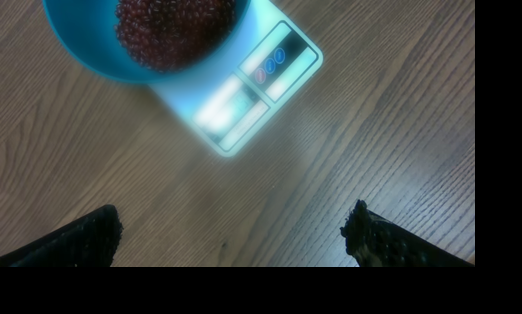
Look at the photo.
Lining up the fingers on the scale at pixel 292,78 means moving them 5.7 cm right and 1.4 cm up.
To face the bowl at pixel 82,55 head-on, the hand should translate 12.3 cm left and 4.5 cm up.
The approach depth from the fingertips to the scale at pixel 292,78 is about 18.1 cm.
